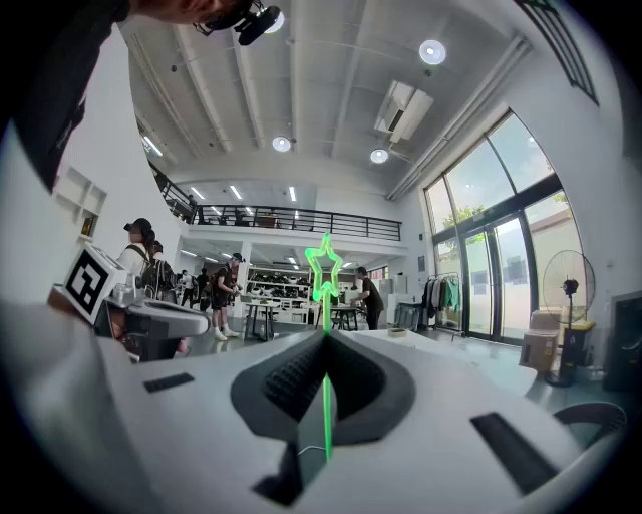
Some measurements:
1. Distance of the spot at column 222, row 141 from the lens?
4.54 meters
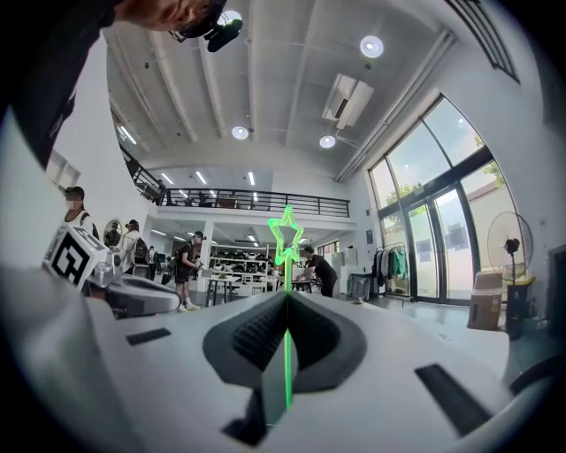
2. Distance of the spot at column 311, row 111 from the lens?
4.05 meters
